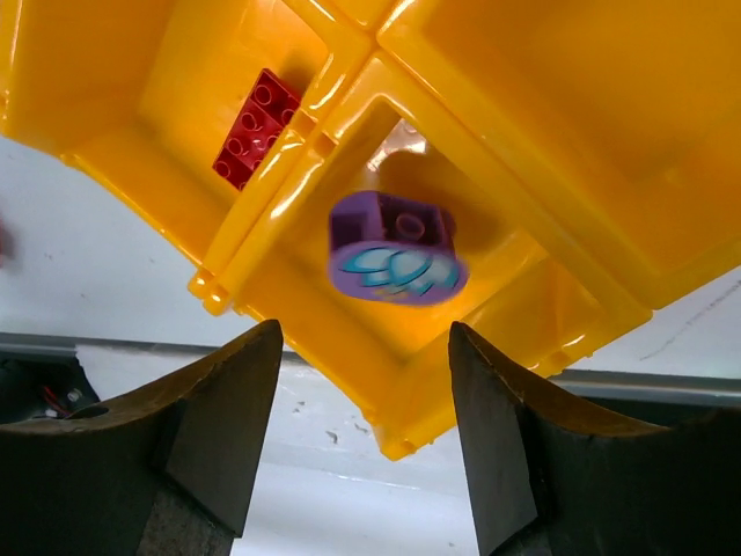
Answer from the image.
What's the approach-axis offset to the red brick at (256, 129) from the fingertips?
=> The along-axis distance from the fingertips to the red brick at (256, 129) works out to 0.111 metres.
Distance of the purple lego at (396, 246) from the gripper fingertips?
=> The gap between the jaw tips and the purple lego at (396, 246) is about 0.048 metres.
How far sideways must you move the gripper to be aligned with the red brick at (256, 129)?
=> The lateral shift required before the jaws line up with the red brick at (256, 129) is 0.055 metres to the left.
